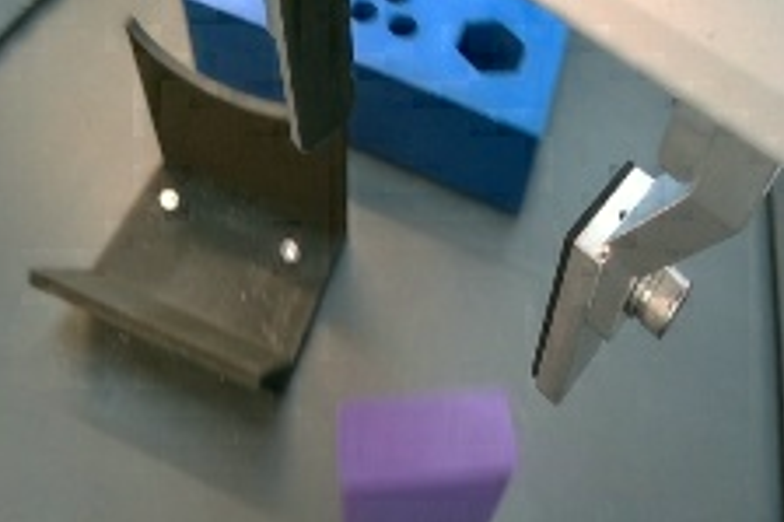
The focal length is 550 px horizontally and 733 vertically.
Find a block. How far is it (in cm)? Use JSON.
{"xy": [425, 478], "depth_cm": 15.8}
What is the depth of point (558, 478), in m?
0.268
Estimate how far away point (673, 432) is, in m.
0.284
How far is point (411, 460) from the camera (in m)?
0.158
